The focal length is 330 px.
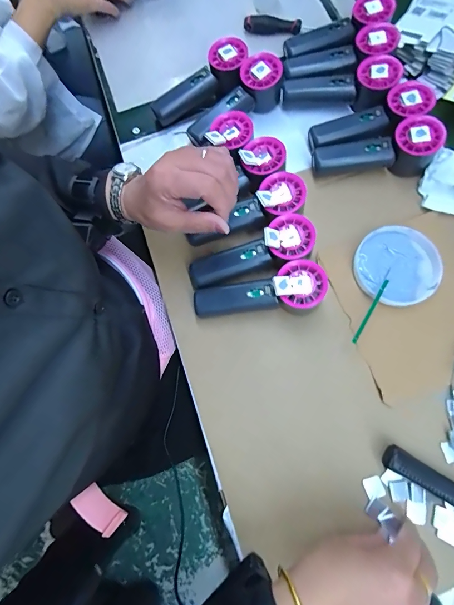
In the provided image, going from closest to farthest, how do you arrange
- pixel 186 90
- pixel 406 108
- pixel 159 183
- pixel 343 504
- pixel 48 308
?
pixel 48 308, pixel 159 183, pixel 343 504, pixel 406 108, pixel 186 90

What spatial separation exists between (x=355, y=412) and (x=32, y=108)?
66.7cm

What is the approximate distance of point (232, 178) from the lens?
0.314 metres

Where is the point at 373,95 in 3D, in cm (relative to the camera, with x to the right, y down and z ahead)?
(19.9, -28.2, 44.7)

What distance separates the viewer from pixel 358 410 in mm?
411

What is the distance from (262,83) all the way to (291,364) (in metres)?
0.402

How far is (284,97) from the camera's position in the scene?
48.8cm

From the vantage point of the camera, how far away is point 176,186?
303 mm

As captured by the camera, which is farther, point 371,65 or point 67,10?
point 67,10

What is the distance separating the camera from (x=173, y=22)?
0.563m

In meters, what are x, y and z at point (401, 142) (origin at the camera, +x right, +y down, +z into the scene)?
(0.220, -0.202, 0.416)

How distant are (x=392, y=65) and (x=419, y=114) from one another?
84mm

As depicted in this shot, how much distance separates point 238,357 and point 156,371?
174mm

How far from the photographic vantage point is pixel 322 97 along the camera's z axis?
0.480 meters

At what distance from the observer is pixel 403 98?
16.88 inches

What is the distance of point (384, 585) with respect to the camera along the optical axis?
10.02 inches

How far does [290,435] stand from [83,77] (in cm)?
82.2

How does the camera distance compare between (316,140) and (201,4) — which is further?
(201,4)

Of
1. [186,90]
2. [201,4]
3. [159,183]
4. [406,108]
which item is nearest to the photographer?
[159,183]

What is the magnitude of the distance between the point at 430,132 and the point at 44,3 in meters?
0.595

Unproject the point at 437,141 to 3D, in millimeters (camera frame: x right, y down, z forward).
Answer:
(259, -198, 405)

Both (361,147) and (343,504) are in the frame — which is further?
(361,147)

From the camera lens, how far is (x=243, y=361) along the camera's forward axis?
556 mm
